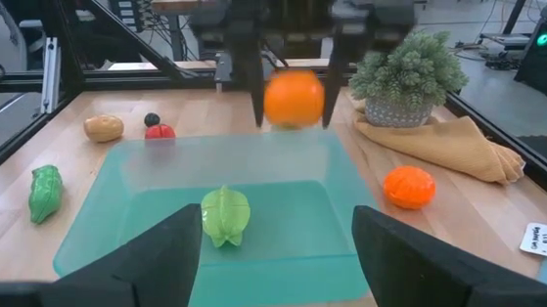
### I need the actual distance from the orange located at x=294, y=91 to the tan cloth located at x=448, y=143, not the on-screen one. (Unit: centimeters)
They're about 28.3 centimeters apart.

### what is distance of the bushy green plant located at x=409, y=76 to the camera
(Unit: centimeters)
Maybe 40.1 centimeters.

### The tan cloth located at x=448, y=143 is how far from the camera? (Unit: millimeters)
It's 421 millimeters away.

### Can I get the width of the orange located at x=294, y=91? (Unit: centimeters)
About 4.8 centimeters, judging by the image.

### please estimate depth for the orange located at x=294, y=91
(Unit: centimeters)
25.9 centimeters from the camera.

